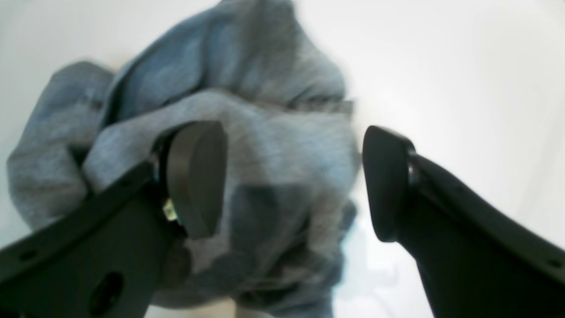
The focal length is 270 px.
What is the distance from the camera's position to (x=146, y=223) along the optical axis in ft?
0.251

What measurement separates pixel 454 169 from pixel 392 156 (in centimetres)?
15.5

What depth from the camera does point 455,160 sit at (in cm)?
20.5

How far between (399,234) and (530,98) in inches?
8.06

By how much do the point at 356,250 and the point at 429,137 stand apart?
0.348 feet

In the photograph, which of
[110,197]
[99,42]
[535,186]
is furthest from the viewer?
[99,42]

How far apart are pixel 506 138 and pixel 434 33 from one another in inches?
3.95

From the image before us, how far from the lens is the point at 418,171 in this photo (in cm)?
7.6

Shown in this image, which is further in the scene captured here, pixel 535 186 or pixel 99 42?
pixel 99 42

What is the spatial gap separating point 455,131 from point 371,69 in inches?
3.25

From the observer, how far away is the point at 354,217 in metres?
0.213

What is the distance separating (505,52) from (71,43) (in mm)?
386

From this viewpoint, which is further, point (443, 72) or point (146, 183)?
point (443, 72)

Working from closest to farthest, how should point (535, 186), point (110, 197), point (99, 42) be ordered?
point (110, 197) → point (535, 186) → point (99, 42)

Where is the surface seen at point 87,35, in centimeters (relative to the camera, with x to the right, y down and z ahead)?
(-18.6, -11.8, 26.5)

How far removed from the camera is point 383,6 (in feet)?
0.739

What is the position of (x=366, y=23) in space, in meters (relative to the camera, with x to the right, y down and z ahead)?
(0.071, -0.114, 0.226)

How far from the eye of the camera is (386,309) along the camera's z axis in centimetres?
20.4

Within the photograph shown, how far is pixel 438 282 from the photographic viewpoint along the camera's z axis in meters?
0.068

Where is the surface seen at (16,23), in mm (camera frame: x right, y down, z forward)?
(-270, -137, 280)

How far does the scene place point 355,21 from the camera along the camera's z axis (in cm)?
22.7

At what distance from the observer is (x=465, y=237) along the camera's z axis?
59 millimetres

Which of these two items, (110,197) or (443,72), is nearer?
(110,197)
